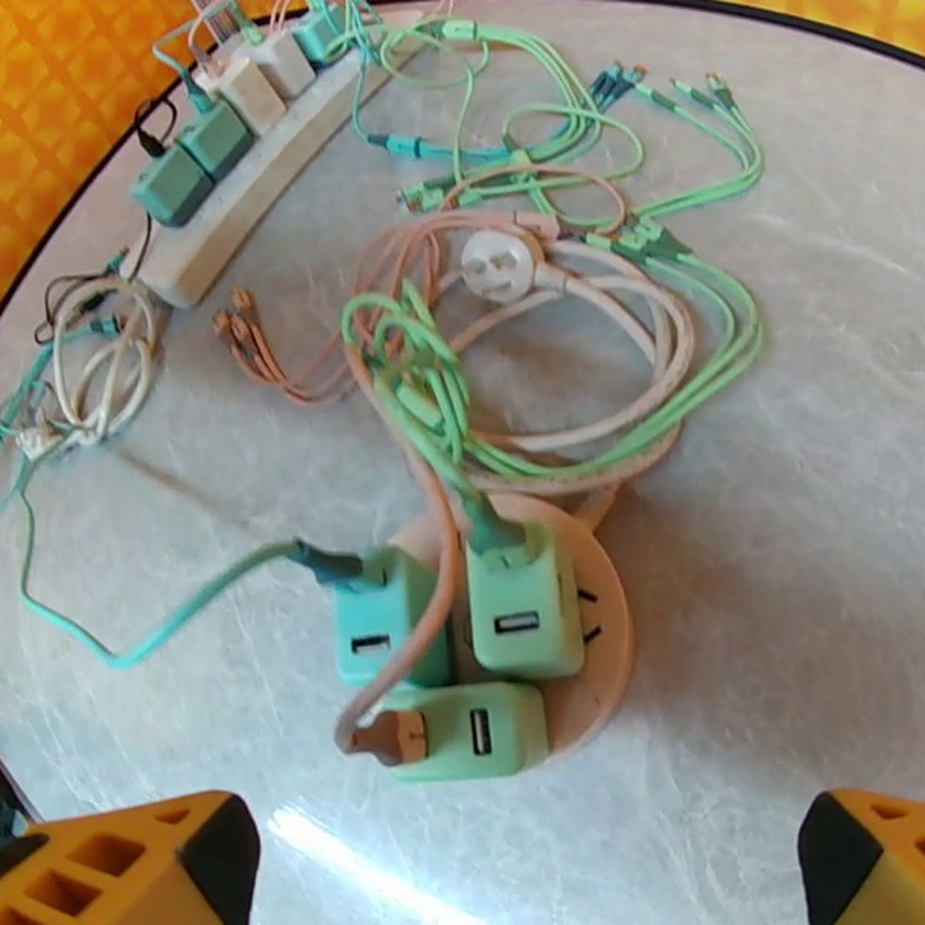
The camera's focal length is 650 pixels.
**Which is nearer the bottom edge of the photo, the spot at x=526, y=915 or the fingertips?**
The spot at x=526, y=915

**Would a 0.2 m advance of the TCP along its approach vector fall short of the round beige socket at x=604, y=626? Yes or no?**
No

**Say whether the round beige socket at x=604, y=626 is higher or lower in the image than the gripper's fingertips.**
Higher

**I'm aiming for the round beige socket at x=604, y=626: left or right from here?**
right

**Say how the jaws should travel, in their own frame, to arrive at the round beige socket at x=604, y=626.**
0.023 m to the right; 0.045 m down; 0.104 m forward

